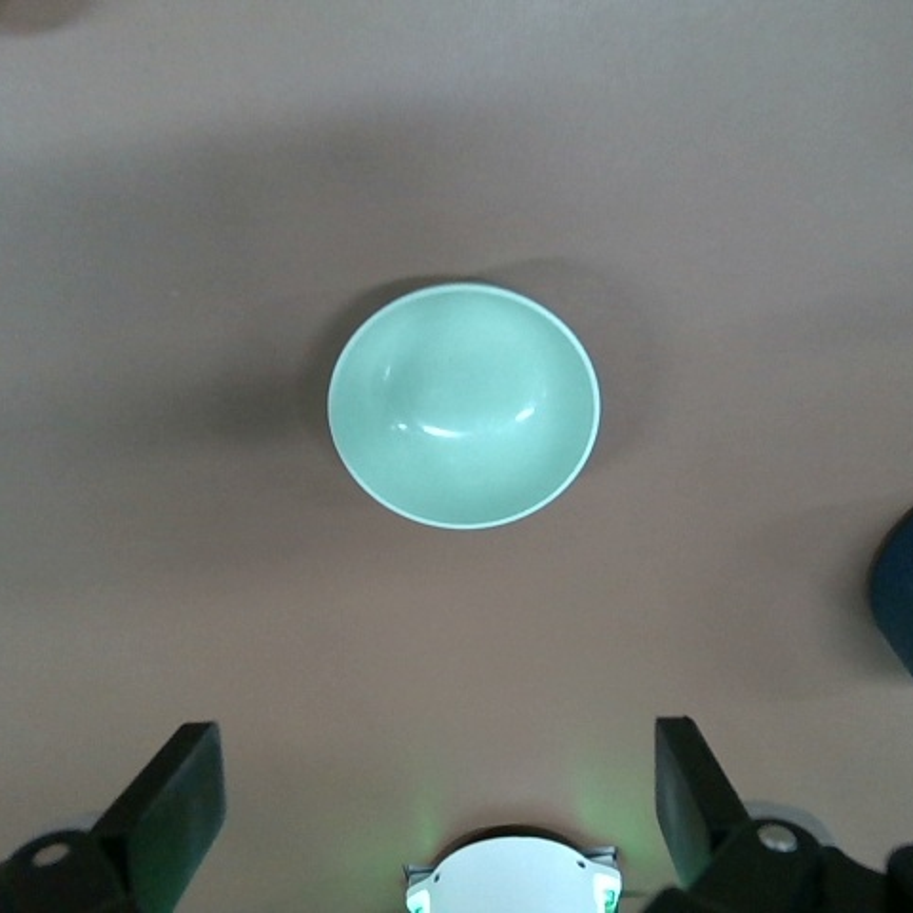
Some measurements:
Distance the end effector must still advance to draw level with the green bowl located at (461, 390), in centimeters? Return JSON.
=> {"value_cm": 25.3}
